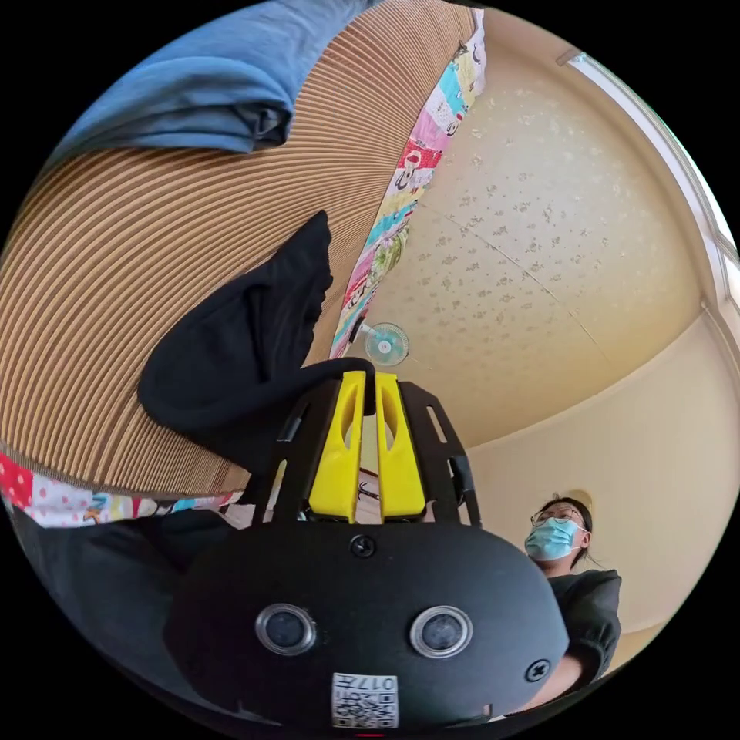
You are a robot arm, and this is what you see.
camera to the surface at [432, 274] distance pls
A rough figure will do. Tell me briefly.
Approximately 1.5 m.
camera to the surface at [447, 218] distance pls
A rough figure will do. Tell me briefly.
Approximately 1.2 m.
camera to the surface at [427, 248] distance pls
A rough figure will do. Tell me briefly.
Approximately 1.4 m.
camera to the surface at [443, 259] distance pls
A rough figure will do. Tell me briefly.
Approximately 1.4 m.
camera to the surface at [516, 248] distance pls
A rough figure will do. Tell me briefly.
Approximately 1.1 m.
camera to the surface at [401, 343] distance pls
A rough figure will do. Tell me briefly.
Approximately 1.9 m.
